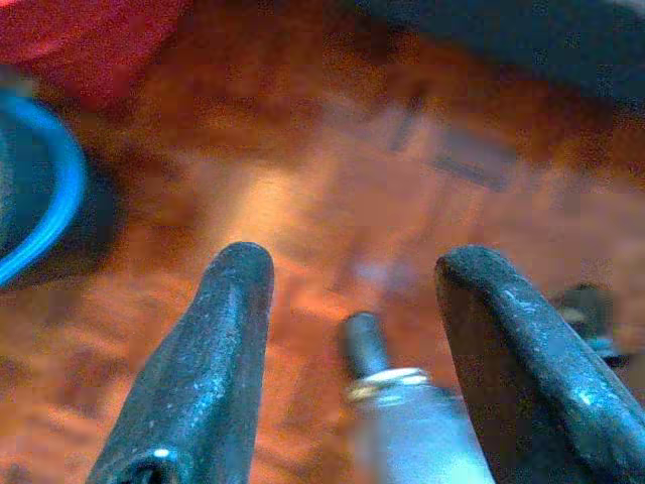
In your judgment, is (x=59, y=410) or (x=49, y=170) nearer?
(x=49, y=170)

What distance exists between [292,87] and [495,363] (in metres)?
0.764

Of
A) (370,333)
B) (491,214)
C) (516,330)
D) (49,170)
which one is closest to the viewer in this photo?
(516,330)

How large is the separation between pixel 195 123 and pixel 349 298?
44.8cm

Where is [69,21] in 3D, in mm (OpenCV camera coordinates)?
(-329, -284, 517)

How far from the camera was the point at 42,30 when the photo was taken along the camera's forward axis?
19.59 inches

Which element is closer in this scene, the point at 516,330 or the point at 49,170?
the point at 516,330

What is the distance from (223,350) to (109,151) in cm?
85.8

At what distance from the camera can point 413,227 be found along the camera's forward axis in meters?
0.683

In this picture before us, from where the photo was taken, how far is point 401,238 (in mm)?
680

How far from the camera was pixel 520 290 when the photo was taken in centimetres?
7.4

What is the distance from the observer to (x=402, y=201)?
0.687 metres

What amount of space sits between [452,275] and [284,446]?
0.648 m

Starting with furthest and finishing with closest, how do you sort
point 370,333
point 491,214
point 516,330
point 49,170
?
1. point 491,214
2. point 370,333
3. point 49,170
4. point 516,330

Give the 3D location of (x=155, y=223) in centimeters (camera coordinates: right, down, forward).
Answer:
(-31.8, -3.5, 75.9)

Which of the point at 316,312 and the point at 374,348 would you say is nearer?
the point at 374,348

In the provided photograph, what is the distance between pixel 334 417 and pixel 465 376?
61.4 cm

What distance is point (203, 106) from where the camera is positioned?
2.566ft

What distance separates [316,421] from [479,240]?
399 mm

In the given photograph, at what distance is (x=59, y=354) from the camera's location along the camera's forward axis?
2.415ft

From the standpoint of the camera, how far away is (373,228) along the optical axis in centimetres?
68.2

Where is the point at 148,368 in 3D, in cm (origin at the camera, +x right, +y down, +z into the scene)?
(-2.6, 1.9, 6.0)

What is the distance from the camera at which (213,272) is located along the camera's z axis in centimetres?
8.1
